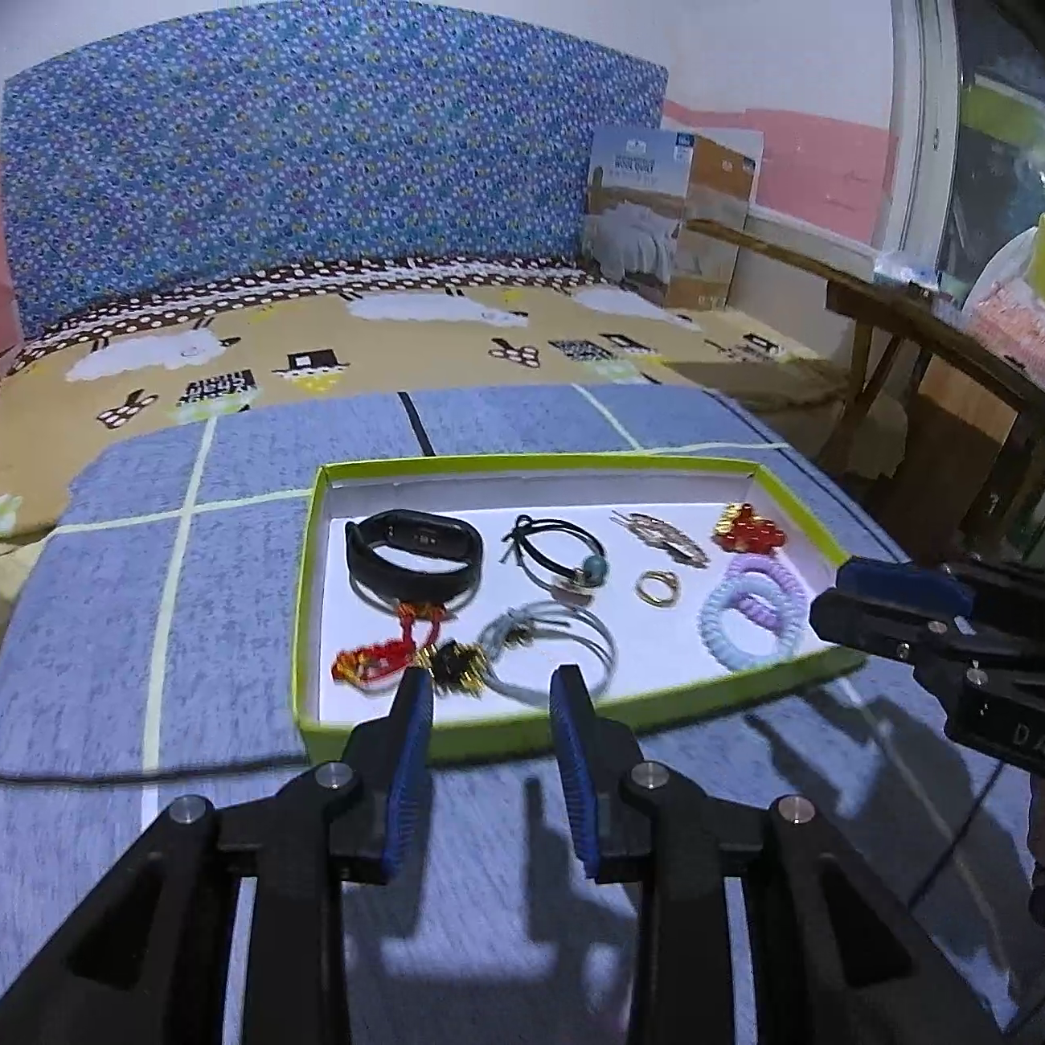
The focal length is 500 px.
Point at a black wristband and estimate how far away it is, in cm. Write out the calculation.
Location: (426, 534)
Edges: (346, 554), (482, 560)
Apparent size = sqrt((482 - 346)**2 + (560 - 554)**2) = 136 px
Actual size ~ 6.0 cm
Distance = focal length * actual size / apparent size = 500 * 6.0 / 136 = 22.1 cm
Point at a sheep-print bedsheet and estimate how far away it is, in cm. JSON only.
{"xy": [127, 368], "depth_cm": 60.1}
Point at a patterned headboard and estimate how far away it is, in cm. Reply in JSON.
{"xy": [310, 143], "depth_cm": 85.5}
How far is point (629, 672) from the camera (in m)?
0.200
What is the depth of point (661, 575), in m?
0.246
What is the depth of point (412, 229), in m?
1.134
